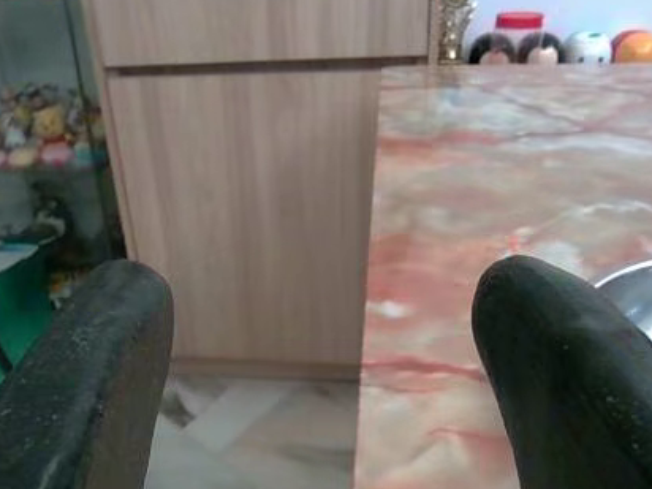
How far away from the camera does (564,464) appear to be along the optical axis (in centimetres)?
7.7

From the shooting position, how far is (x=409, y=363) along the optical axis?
29.2cm

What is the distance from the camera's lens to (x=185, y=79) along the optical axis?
106.4cm

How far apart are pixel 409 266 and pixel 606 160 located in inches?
10.19

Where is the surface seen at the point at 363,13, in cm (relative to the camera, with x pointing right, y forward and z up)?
(5.6, 99.6, 35.5)

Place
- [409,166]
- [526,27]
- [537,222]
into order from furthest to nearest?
[526,27], [409,166], [537,222]

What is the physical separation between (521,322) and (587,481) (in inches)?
0.99

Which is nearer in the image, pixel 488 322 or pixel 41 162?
pixel 488 322

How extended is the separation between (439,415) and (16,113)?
61.91 inches

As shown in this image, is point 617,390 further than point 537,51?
No

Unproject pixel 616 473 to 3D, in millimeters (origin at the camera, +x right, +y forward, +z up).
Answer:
(29, 66, -23)

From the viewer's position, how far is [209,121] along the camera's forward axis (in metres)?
1.094

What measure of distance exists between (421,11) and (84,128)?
88.5cm

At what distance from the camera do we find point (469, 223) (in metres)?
0.429

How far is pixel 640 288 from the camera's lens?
293 mm

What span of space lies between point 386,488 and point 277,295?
3.368ft

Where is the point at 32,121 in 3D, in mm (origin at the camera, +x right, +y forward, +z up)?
(-715, 1516, 301)

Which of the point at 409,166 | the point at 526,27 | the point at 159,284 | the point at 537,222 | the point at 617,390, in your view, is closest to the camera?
the point at 617,390

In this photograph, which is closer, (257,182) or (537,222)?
(537,222)

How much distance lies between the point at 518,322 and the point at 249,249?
3.682ft

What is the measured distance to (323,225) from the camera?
1.165 metres

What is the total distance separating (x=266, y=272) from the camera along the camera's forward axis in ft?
4.012

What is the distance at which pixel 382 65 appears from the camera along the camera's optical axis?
3.394 ft
